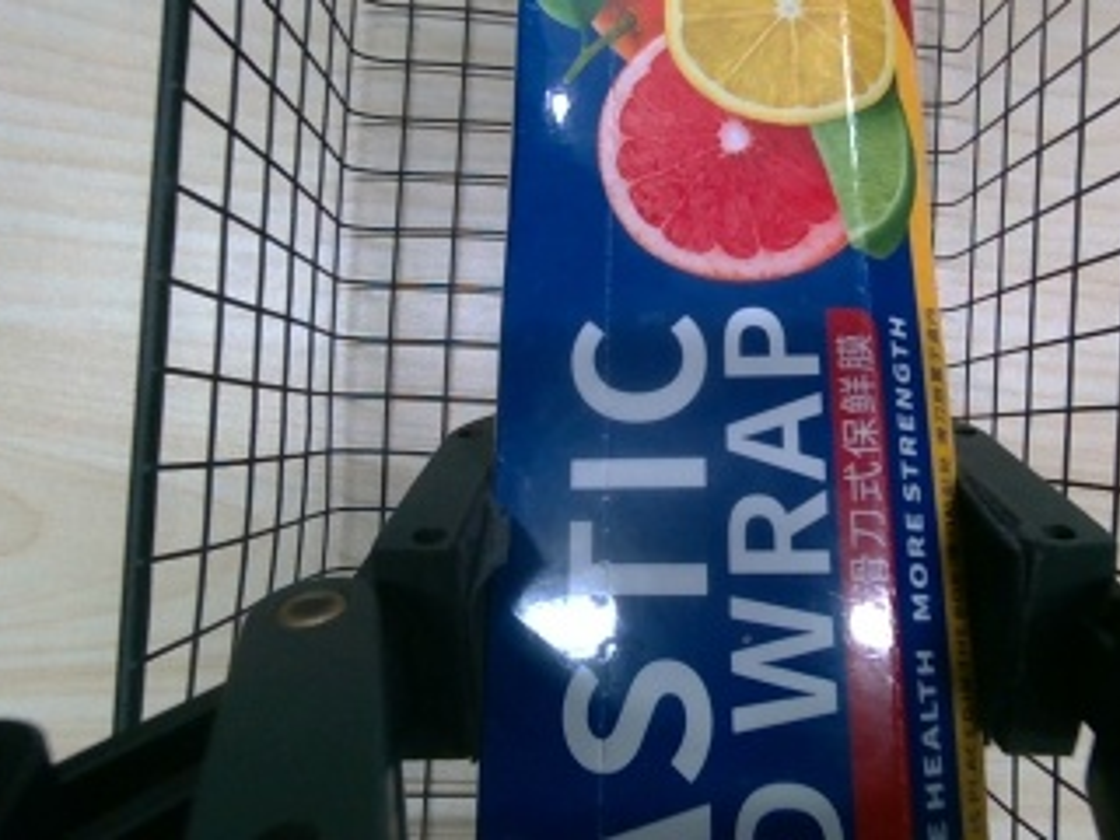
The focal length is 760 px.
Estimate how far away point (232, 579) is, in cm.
16.9
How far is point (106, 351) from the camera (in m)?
0.168
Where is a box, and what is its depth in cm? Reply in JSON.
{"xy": [719, 435], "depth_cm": 6.8}
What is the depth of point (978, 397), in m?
0.187
